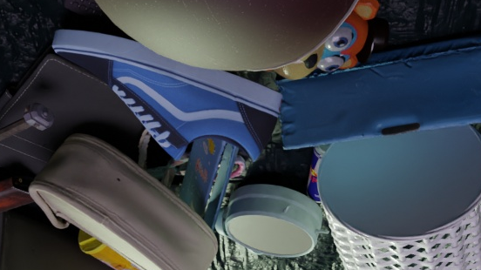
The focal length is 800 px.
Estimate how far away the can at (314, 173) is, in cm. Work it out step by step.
Opposite edges: (325, 145), (316, 202)
Actual span ≈ 7.1 cm
Span in pixels = sqrt((325 - 316)^2 + (202 - 145)^2) = 58 px
Distance = focal length * actual span / span in pixels = 800 * 7.1 / 58 = 97.9 cm
